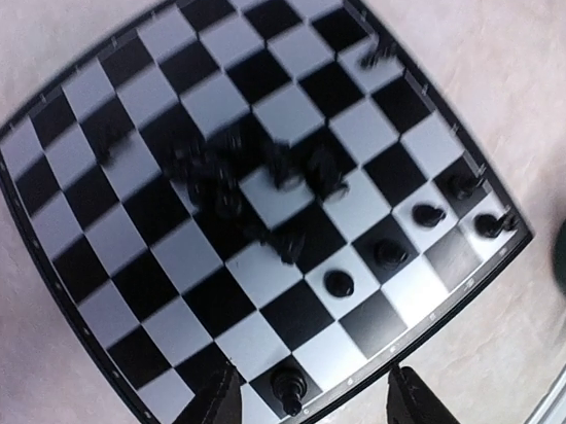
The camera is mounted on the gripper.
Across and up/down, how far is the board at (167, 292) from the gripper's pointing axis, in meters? Move the gripper 0.081 meters left and 0.042 meters down.
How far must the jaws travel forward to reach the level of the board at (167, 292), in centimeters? About 8.9 centimeters along the axis.
